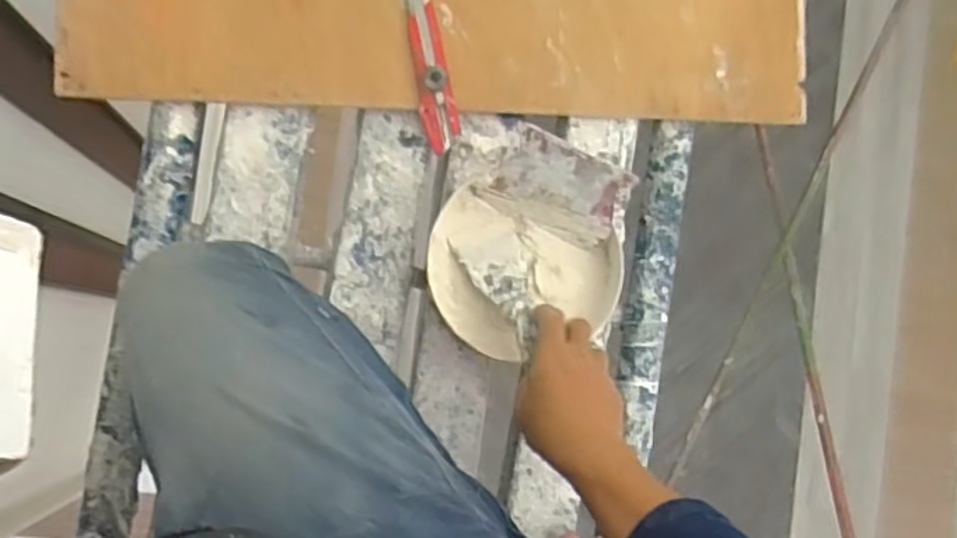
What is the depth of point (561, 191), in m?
0.692
